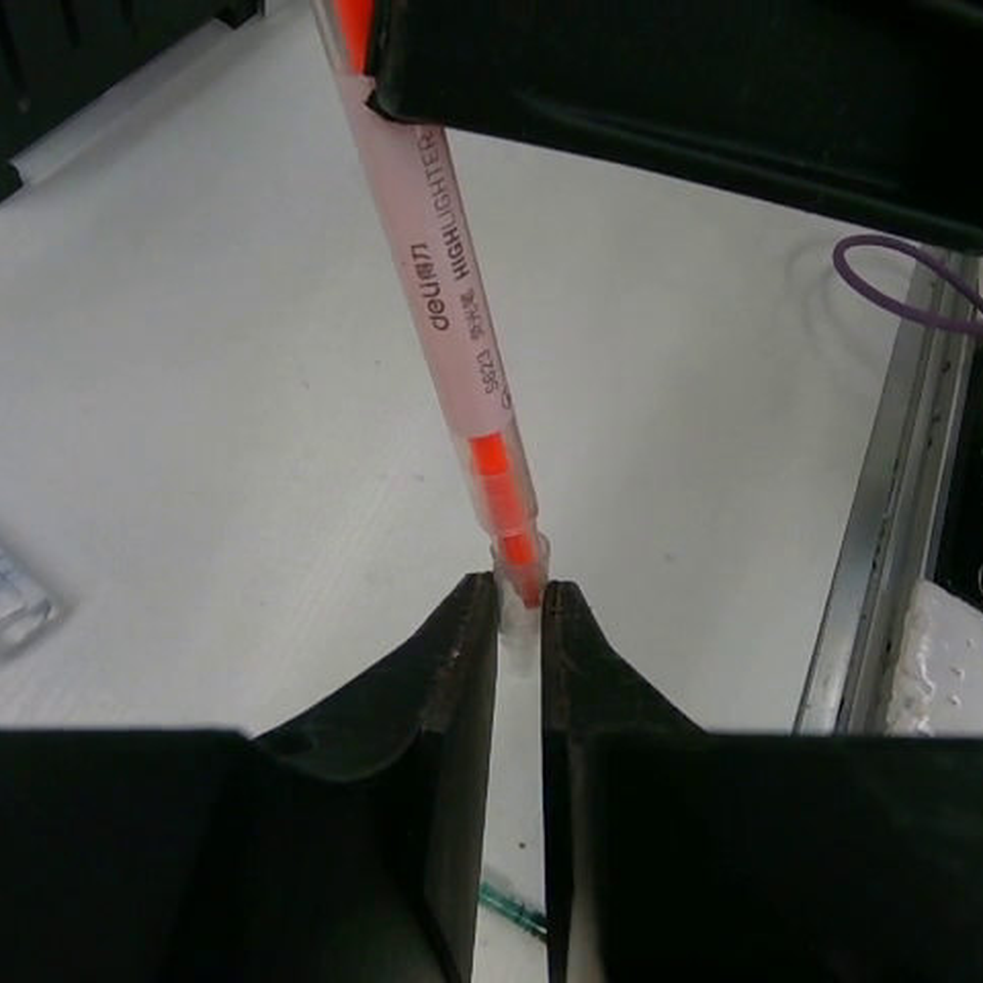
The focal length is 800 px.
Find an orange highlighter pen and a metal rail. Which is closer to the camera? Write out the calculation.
Orange highlighter pen: at (449, 287), depth ≈ 9.4 cm
Metal rail: at (914, 474), depth ≈ 49.3 cm
Depths: 9.4 < 49.3
Closer to the camera: orange highlighter pen
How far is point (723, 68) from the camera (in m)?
0.085
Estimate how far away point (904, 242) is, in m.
0.547
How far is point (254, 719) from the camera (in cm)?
31.4
